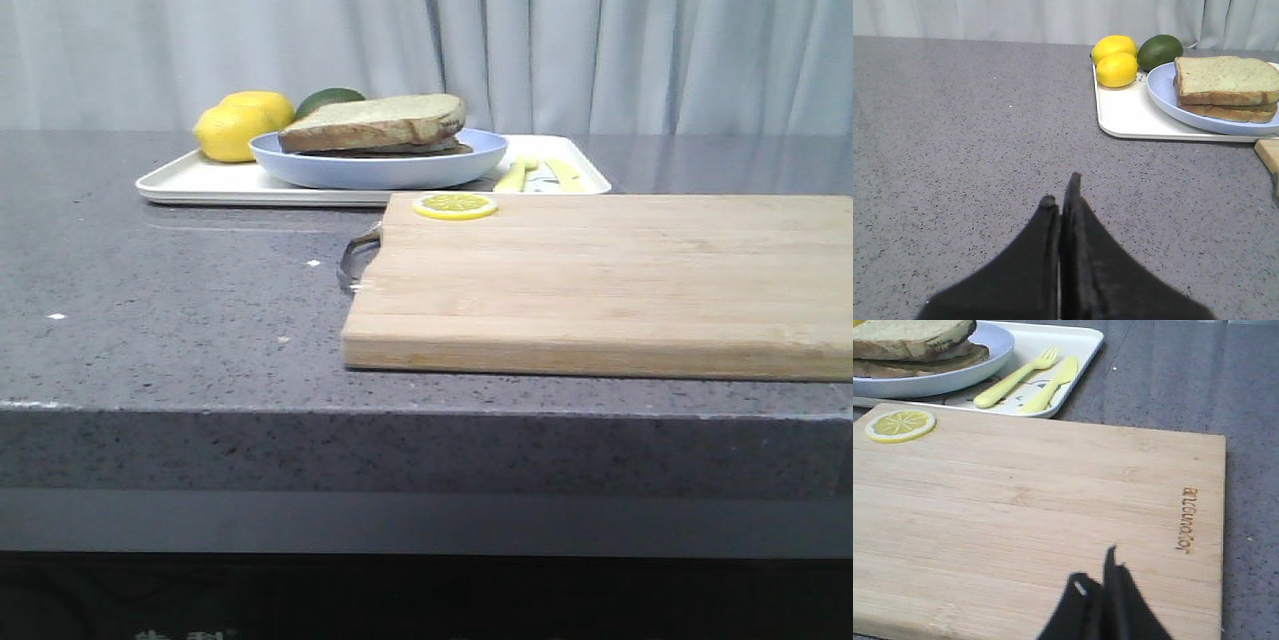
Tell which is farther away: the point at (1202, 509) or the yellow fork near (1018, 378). the yellow fork near (1018, 378)
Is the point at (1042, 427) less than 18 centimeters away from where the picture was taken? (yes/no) no
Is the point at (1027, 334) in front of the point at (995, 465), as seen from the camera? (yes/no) no
